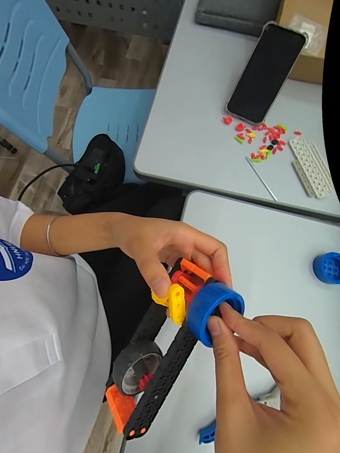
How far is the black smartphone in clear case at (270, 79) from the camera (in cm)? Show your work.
Edge pixels: (288, 28), (243, 120)
Real size ≈ 19.5 cm
Size in the image = √((288 − 243)² + (120 − 28)²) = 102 px
Focal length ≈ 210 px
Distance = focal length × real size / size in the image = 210 × 19.5 / 102 = 40.1 cm
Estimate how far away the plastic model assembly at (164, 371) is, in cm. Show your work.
Edge pixels: (218, 281), (118, 432)
Real size ≈ 16.9 cm
Size in the image = √((218 − 118)² + (432 − 281)²) = 181 px
Distance = focal length × real size / size in the image = 210 × 16.9 / 181 = 19.6 cm
